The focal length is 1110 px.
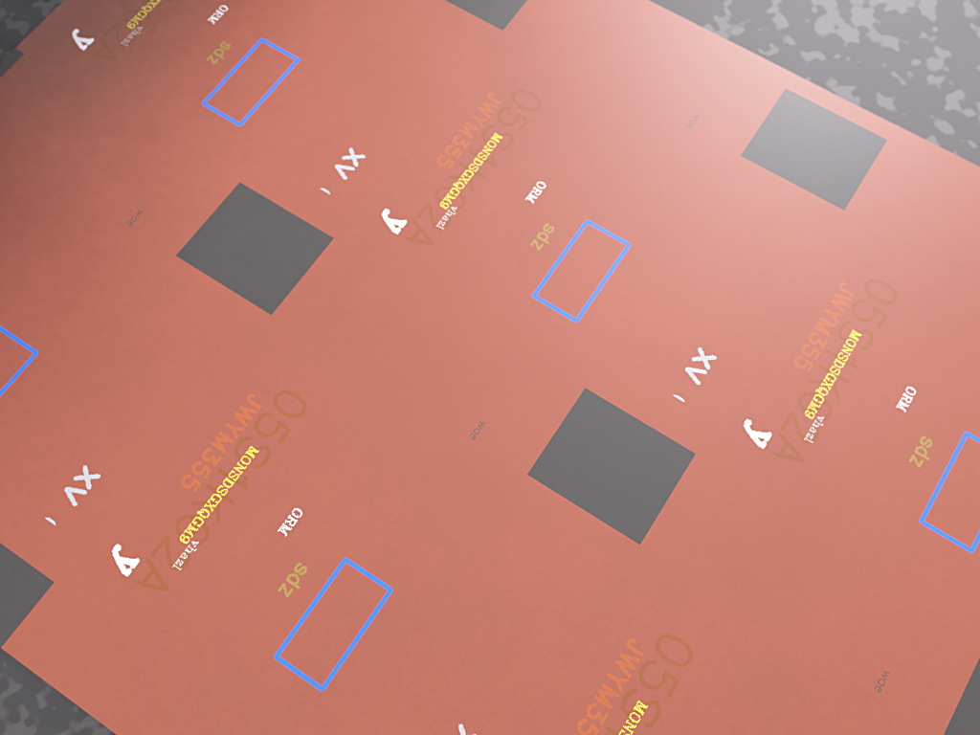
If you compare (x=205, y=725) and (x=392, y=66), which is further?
(x=392, y=66)

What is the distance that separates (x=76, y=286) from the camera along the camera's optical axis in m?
0.200

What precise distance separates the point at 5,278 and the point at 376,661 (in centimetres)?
9.7

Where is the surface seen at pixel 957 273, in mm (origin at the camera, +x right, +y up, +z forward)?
(85, 17, 202)

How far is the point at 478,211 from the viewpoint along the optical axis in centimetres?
20.7

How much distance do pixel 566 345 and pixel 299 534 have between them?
0.056m

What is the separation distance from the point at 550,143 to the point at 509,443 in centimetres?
6.1

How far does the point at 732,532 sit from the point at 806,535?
1.2 cm

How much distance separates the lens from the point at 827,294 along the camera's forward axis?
0.658 ft

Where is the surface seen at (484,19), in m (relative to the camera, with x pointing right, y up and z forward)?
(-0.001, 0.070, 0.224)

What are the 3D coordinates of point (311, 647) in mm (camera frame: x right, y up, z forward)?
(-28, -44, 175)

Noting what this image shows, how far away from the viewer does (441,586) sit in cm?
17.9

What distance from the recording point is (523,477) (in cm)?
18.7

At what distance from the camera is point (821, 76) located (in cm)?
24.3

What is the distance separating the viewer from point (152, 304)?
0.199 m

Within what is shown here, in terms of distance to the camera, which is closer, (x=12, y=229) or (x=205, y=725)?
(x=205, y=725)

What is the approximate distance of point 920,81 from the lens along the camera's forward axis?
243 millimetres

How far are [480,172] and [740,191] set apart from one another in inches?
1.93

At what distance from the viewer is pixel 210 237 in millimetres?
204

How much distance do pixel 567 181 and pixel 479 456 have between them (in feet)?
0.187
